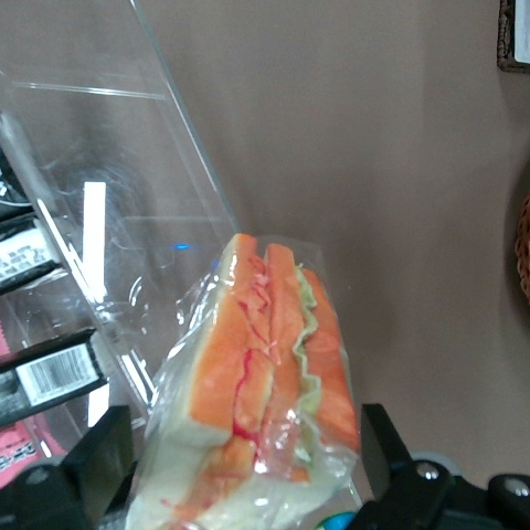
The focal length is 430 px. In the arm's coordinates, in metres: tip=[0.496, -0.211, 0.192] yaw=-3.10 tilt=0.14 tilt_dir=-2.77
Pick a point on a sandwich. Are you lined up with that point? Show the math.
Sandwich: pixel (266, 387)
Going straight down, the gripper lands at: (249, 411)
Gap right in the image ≈ 0.002 m
Gap up in the image ≈ 0.025 m
Image right, in the arm's axes = (cos(yaw), sin(yaw)) = (cos(-3.10), sin(-3.10)) = (-0.999, -0.042)
Image up, in the arm's axes = (-sin(yaw), cos(yaw)) = (0.042, -0.999)
Move = gap right * image right + gap up * image up = 0.002 * (-0.999, -0.042) + 0.025 * (0.042, -0.999) = (-0.001, -0.025) m
Goal = tip + move = (0.496, -0.211) + (-0.001, -0.025) = (0.495, -0.236) m
Length of the move = sqrt((-0.001)^2 + (-0.025)^2) = 0.025 m
Lined up (within 0.02 m)? 0.025 >= 0.02, so no
